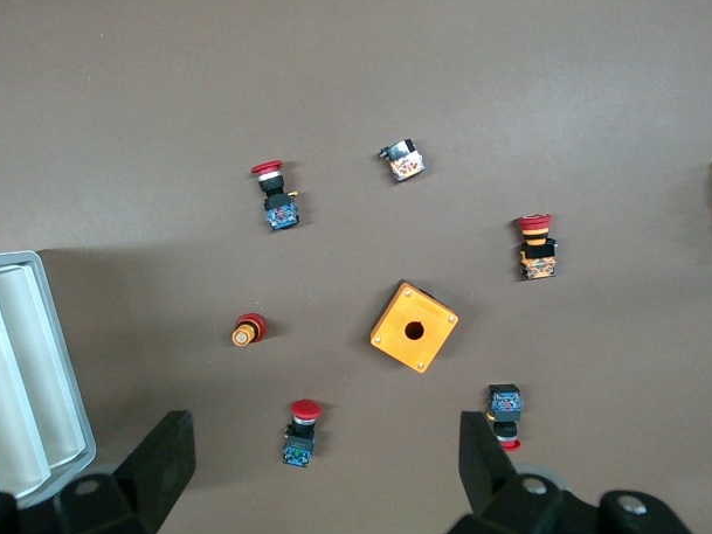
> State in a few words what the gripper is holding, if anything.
Nothing, it's empty
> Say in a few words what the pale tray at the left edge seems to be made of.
Plastic
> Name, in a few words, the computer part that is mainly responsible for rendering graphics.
The graphics card (GPU)
> how far away is the point at (113, 298) from the camera in this shot
In centimetres, please. A rough figure will do.
58 centimetres from the camera.
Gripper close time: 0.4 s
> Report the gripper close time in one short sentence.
The gripper close time is 0.4 s.
> dist the point at (32, 286) to the red-capped button @ (299, 431)? In centimetres, please. A rough figure will do.
They're about 38 centimetres apart.
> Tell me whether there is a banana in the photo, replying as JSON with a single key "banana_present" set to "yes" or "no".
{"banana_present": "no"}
> how far away is the red-capped button @ (299, 431) from the camera in this shot
In centimetres, please. A rough figure will do.
About 57 centimetres from the camera.
